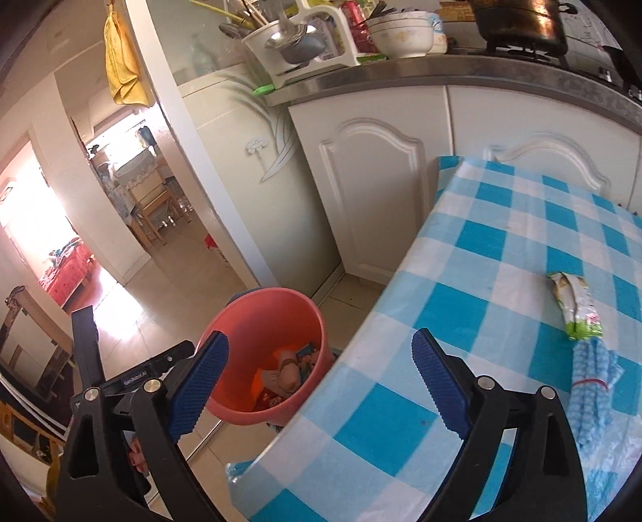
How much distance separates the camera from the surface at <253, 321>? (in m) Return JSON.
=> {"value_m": 0.436}
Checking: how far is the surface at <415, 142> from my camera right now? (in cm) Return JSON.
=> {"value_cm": 43.3}
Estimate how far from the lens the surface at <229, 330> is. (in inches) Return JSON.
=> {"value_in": 16.0}
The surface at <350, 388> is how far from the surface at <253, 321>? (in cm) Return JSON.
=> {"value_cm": 29.9}
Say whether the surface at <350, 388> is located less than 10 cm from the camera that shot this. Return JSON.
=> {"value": false}
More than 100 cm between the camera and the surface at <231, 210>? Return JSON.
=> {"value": false}
